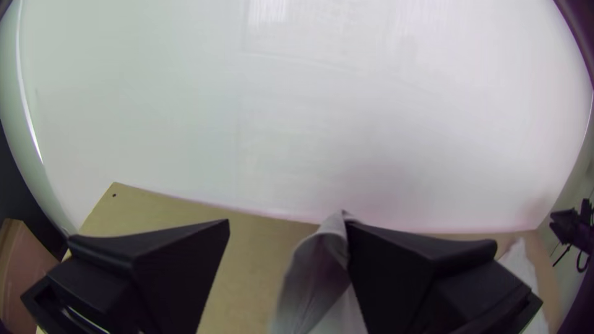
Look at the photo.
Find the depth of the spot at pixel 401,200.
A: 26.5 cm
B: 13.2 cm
A: 26.5 cm
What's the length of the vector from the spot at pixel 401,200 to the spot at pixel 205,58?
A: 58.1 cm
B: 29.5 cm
B: 29.5 cm
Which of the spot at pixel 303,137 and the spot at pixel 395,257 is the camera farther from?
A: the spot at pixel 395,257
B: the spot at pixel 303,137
B: the spot at pixel 303,137
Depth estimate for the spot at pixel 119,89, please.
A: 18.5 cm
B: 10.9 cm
A: 18.5 cm
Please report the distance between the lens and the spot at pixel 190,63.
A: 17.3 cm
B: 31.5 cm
A: 17.3 cm
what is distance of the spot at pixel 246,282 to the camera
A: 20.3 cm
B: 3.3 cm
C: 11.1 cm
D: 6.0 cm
A: 20.3 cm
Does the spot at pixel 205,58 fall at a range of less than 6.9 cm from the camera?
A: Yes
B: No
B: No
